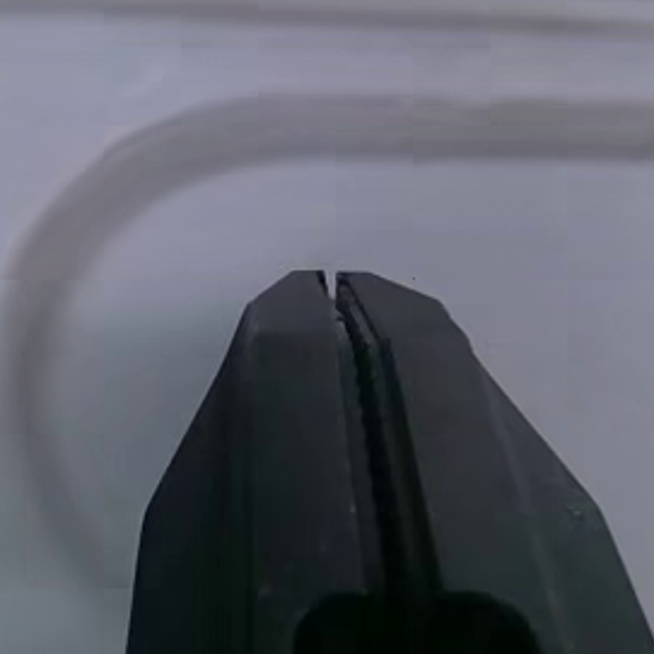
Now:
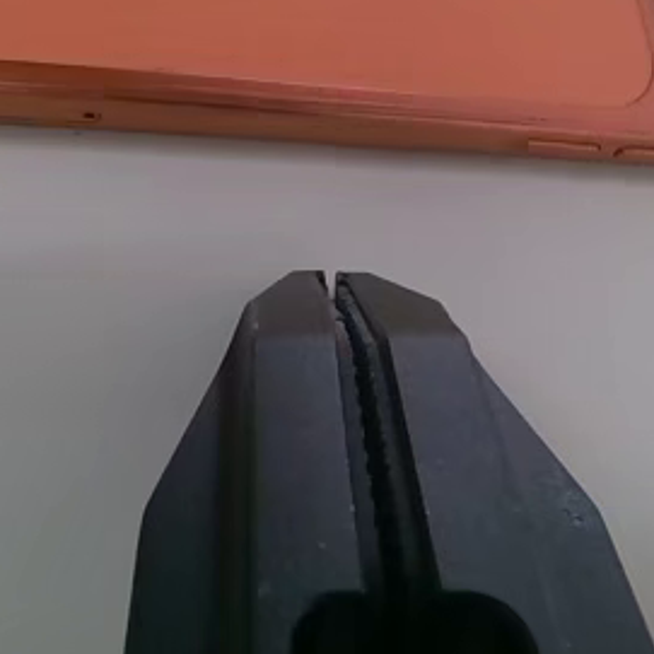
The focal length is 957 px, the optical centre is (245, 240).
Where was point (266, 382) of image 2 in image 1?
on the gripper
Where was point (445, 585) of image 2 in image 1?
on the gripper
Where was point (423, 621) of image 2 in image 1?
on the gripper
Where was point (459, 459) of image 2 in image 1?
on the gripper
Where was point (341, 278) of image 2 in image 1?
on the gripper
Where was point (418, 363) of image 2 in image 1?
on the gripper
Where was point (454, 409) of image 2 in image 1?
on the gripper
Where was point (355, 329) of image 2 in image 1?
on the gripper
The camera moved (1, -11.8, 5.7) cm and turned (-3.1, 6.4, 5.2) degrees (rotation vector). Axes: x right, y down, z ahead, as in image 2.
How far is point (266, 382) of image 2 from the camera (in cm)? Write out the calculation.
Same point in image 1: it moves with the camera, so can't triangulate
Depth by eye ≈ 7.1 cm
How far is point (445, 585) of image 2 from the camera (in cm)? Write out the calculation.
Same point in image 1: it moves with the camera, so can't triangulate
Depth by eye ≈ 5.7 cm
